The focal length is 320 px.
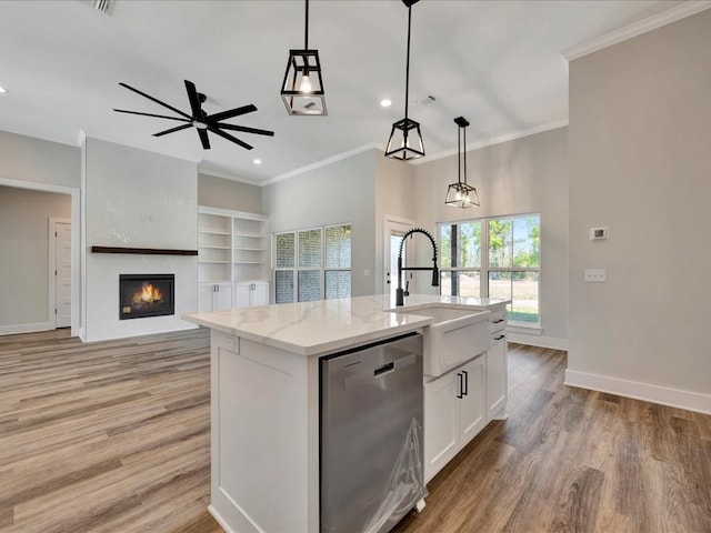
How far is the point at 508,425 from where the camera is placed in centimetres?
235

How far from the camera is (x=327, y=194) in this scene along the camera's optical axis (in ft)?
20.0

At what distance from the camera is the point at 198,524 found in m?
1.45

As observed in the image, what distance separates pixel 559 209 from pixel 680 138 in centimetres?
187

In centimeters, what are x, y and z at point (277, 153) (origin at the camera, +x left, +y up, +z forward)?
(140, 201, 576)

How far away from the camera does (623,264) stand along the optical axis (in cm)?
290

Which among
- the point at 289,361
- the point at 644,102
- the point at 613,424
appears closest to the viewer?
the point at 289,361

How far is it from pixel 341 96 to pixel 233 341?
11.2ft

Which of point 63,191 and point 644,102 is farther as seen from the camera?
point 63,191

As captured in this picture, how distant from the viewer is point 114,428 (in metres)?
2.32

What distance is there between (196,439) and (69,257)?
6.17m

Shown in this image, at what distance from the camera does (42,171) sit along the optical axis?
16.4ft

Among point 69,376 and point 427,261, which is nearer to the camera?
point 69,376

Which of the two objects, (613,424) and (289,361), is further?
(613,424)

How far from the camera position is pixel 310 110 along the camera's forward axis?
2.04 metres

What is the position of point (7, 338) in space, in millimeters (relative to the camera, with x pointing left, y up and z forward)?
(5615, -1155, 5211)

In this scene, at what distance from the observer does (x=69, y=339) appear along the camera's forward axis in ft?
17.0

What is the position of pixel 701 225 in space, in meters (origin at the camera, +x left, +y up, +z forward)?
(-2.74, 0.32, 2.55)

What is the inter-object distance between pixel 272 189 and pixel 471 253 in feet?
15.1

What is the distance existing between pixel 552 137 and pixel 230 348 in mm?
5068

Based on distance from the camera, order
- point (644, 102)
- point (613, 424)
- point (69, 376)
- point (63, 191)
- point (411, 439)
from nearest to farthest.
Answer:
1. point (411, 439)
2. point (613, 424)
3. point (644, 102)
4. point (69, 376)
5. point (63, 191)

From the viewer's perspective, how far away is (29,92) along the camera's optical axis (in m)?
3.78

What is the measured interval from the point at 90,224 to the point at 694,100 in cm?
722
